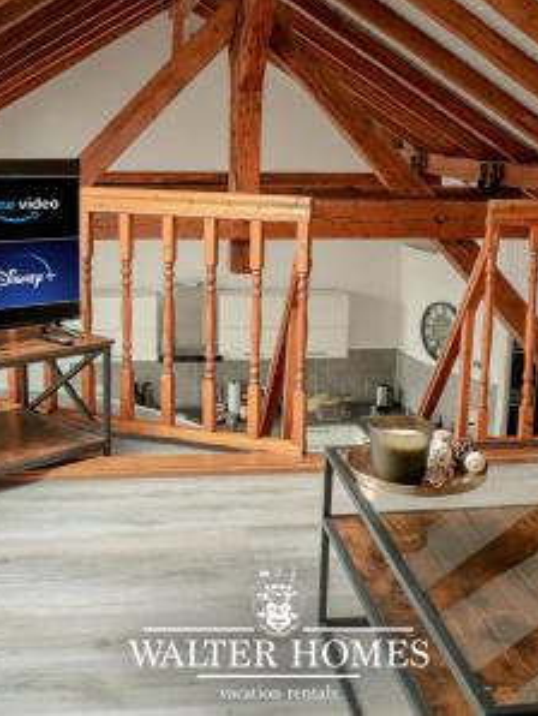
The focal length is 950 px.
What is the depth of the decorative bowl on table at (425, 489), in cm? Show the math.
Edge pixels: (343, 455), (485, 480)
Real span ≈ 34.1 cm
Apparent span = sqrt((485 - 343)^2 + (480 - 455)^2) = 144 px
Depth = focal length * real span / apparent span = 950 * 34.1 / 144 = 225.0 cm
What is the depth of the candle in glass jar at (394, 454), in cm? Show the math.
Edge pixels: (397, 415), (397, 484)
Real span ≈ 16.4 cm
Apparent span = 484 - 415 = 69 px
Depth = focal length * real span / apparent span = 950 * 16.4 / 69 = 225.8 cm
